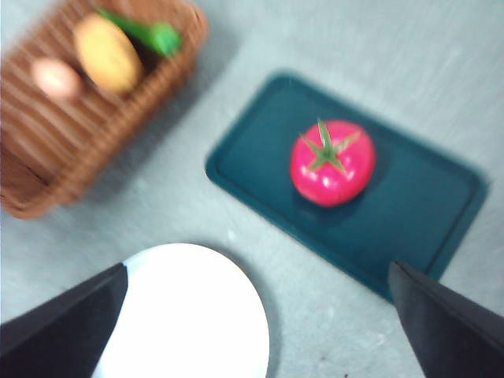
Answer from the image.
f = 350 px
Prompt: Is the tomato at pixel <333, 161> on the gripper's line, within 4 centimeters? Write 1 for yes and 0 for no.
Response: 0

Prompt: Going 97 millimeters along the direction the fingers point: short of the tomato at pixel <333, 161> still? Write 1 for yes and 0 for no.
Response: 1

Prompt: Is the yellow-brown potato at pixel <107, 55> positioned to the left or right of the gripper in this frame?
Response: Left, I think.

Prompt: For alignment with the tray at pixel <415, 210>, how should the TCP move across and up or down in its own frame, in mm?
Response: You'd move 157 millimeters to the right and 78 millimeters down.

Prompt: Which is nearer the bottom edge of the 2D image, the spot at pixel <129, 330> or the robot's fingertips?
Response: The spot at pixel <129, 330> is closer to the bottom edge than the robot's fingertips.

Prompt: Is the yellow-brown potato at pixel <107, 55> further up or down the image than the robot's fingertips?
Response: In the image, the yellow-brown potato at pixel <107, 55> appears further up.

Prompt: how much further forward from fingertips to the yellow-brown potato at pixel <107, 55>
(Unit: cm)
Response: 31.4 centimeters along the approach axis.

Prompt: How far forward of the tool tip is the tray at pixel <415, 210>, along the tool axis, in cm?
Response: Roughly 21.9 centimeters ahead of the tips.

